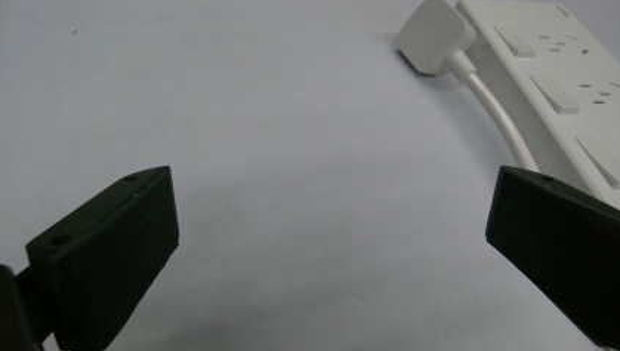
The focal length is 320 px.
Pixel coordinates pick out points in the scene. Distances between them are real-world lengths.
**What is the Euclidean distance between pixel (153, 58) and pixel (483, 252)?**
19 centimetres

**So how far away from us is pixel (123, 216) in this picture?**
7 centimetres

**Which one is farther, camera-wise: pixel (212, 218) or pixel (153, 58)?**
pixel (153, 58)

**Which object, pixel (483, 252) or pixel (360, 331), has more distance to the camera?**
pixel (483, 252)

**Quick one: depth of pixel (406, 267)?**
13 centimetres

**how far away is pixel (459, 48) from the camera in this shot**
18 centimetres

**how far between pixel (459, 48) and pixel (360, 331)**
16 centimetres

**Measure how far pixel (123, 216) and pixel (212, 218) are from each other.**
7 centimetres

